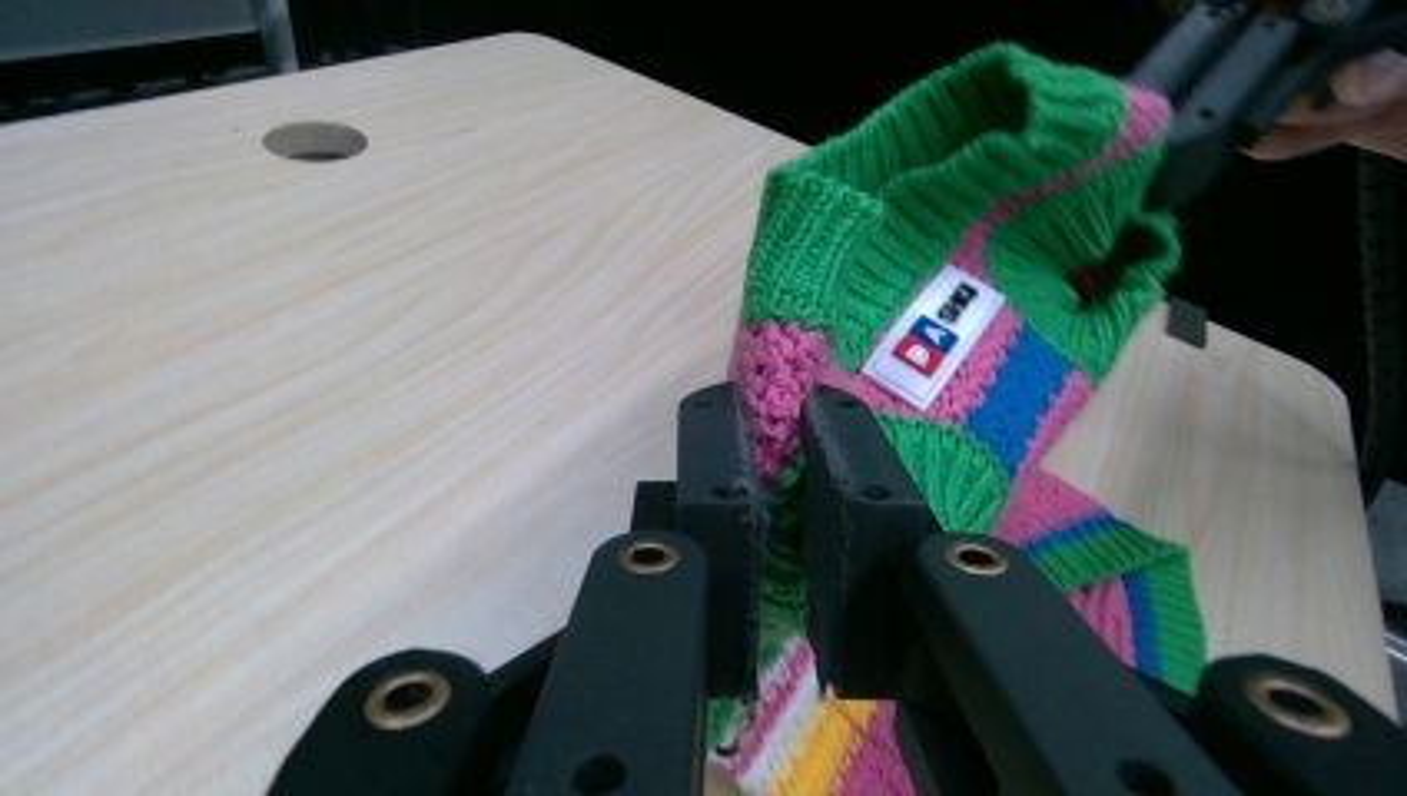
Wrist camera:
Suppose a camera move to centre the sweater at (x=977, y=333) is too large. Which side of centre will the sweater at (x=977, y=333) end up on, left or right? Answer: left
For the longest reach from an image edge to the sweater at (x=977, y=333), should the arm enter from the left or right edge? Answer: left
